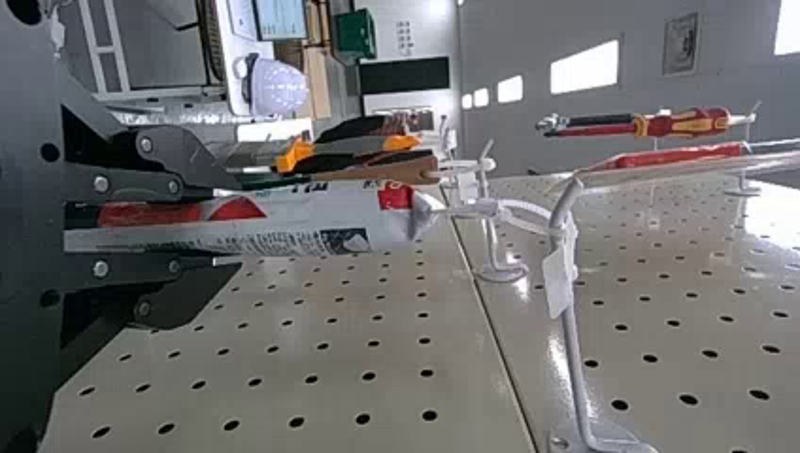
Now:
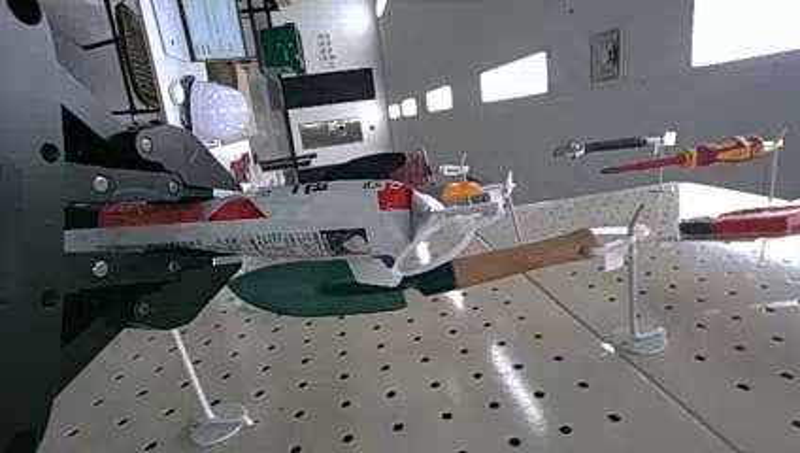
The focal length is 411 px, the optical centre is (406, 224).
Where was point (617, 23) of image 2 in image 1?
[695, 8]
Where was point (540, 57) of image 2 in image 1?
[612, 46]
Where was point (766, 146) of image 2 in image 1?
[733, 119]
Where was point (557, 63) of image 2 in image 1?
[629, 52]
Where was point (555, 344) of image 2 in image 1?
[425, 269]
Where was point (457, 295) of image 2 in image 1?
hidden
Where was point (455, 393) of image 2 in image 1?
[314, 290]
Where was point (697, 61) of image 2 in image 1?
[781, 49]
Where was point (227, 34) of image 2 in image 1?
[291, 16]
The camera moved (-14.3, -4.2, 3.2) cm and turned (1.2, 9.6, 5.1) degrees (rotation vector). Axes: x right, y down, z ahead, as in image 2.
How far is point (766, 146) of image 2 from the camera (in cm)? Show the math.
Same point in image 1: (733, 119)
Lens distortion: small
With the camera's turn undone = (733, 119) rotated by (-1.2, -9.6, -5.1) degrees = (623, 116)
Disparity in x = 623 - 766 = -143 px
Pixels from centre = 623 - 406 = 217 px
Depth = (focal length × move right - pixels from centre × move ahead) / disparity = (411 × (-14.3) - 217 × 3.2) / (-143) = (-5877.3 - 694.4) / (-143) = -6571.7 / (-143) = 46.0 cm
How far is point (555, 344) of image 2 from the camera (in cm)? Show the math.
Same point in image 1: (425, 269)
Lens distortion: small
With the camera's turn undone = (425, 269) rotated by (-1.2, -9.6, -5.1) degrees = (360, 279)
Disparity in x = 360 - 555 = -195 px
Pixels from centre = 360 - 406 = -46 px
Depth = (focal length × move right - pixels from centre × move ahead) / disparity = (411 × (-14.3) - (-46) × 3.2) / (-195) = (-5877.3 - (-147.2)) / (-195) = -5730.1 / (-195) = 29.4 cm
